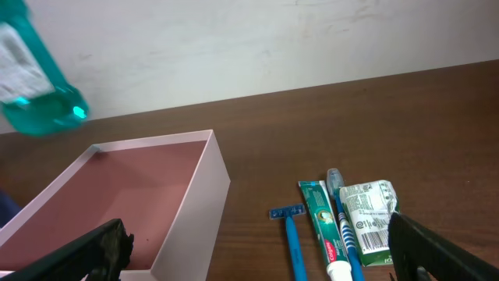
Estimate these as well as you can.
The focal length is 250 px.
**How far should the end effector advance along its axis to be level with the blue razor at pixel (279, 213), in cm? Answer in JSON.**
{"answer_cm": 17}

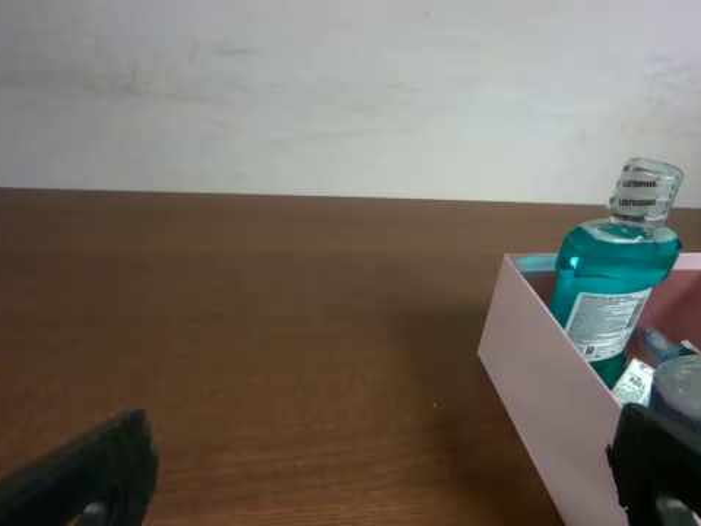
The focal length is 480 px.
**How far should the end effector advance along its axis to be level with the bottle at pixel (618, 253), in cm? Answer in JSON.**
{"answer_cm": 18}

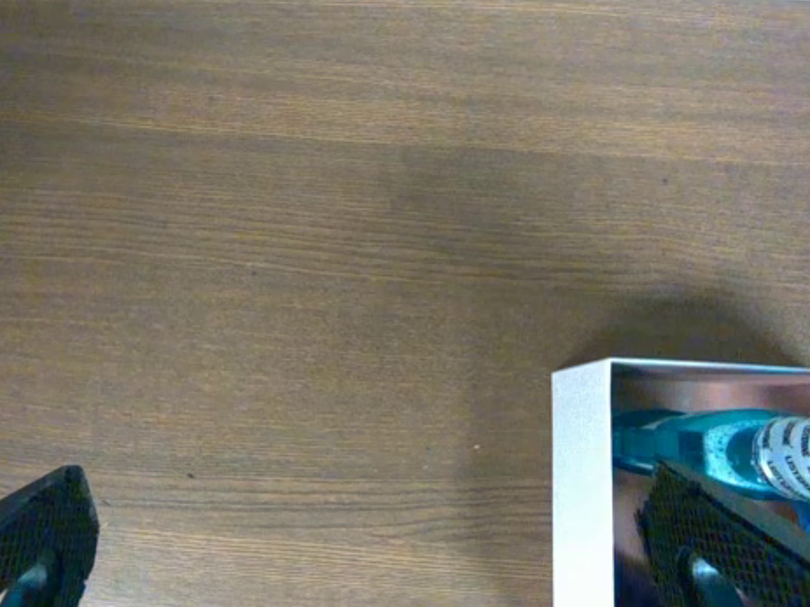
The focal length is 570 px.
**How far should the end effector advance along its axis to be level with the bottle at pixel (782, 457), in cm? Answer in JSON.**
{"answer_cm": 10}

